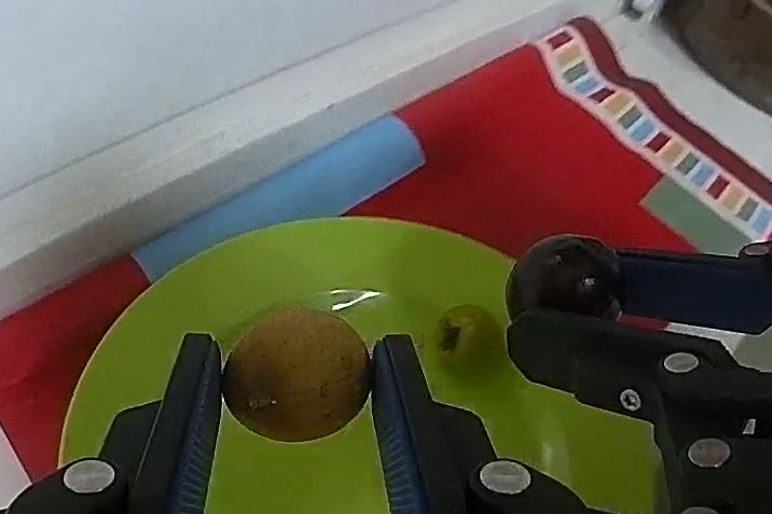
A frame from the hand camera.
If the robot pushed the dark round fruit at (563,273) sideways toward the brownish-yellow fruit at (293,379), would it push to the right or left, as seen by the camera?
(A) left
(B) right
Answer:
A
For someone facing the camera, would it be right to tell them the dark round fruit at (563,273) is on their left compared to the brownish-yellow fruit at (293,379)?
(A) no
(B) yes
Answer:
B
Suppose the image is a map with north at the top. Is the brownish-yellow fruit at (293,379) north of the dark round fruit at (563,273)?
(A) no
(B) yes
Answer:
A
